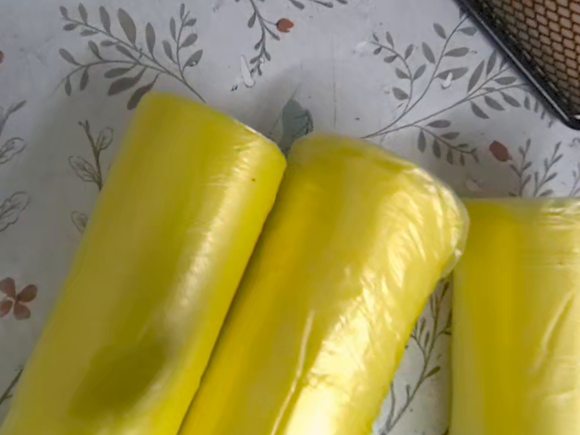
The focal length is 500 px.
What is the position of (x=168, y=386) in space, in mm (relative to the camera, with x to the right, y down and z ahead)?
(-34, 43, 135)

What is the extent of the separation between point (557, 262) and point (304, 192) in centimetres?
8.0

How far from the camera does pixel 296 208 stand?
0.158m

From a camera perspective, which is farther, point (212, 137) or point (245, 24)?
point (245, 24)

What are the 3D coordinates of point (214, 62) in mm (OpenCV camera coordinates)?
(-28, -52, 175)

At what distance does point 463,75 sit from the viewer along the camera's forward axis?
0.214 m

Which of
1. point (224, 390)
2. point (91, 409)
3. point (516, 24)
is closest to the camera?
point (91, 409)

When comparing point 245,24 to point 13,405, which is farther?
point 245,24

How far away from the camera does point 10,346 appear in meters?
0.152

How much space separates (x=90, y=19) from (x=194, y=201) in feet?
0.244

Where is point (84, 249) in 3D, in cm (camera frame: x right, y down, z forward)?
(-6.1, 0.9, 13.8)

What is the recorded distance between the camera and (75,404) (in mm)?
125

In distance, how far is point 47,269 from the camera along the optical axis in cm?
15.6

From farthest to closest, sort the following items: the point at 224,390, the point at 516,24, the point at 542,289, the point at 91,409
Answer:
the point at 516,24, the point at 542,289, the point at 224,390, the point at 91,409

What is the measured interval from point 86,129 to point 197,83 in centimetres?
4.2

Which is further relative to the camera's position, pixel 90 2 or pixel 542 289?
pixel 542 289

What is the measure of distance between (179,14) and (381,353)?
0.122 metres

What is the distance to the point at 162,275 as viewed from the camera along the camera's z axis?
0.440 feet

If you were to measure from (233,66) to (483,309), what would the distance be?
115 mm

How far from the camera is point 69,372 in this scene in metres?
0.127

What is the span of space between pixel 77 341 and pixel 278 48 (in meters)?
0.118

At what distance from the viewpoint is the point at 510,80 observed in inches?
8.76

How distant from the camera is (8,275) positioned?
15.1 cm
